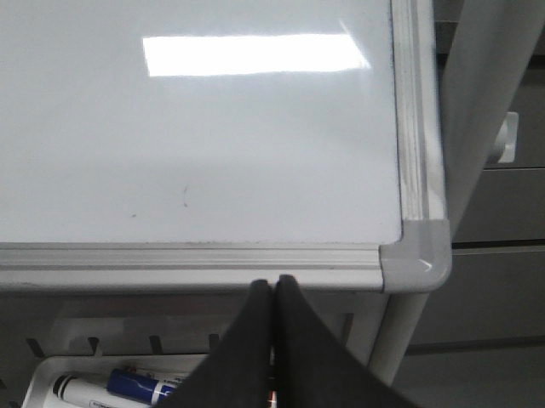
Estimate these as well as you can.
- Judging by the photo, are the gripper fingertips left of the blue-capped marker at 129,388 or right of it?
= right
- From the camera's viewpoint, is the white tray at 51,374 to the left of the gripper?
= yes
